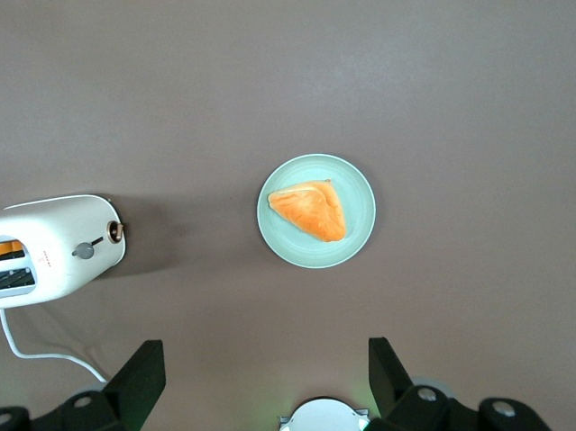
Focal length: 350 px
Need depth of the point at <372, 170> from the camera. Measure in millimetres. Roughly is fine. 591 millimetres
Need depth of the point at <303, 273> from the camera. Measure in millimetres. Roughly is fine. 640 millimetres
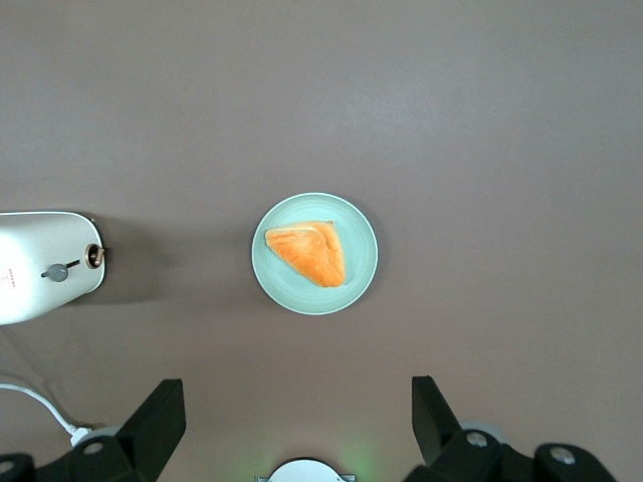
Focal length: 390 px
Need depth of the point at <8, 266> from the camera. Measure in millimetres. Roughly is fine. 476 millimetres
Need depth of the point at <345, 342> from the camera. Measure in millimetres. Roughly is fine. 670 millimetres
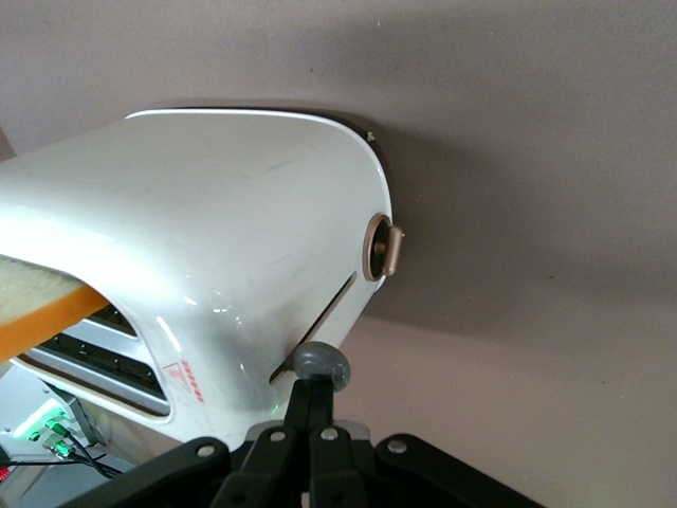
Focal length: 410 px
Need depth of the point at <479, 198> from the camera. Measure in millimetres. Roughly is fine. 243 millimetres
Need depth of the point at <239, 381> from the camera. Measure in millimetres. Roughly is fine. 151 millimetres
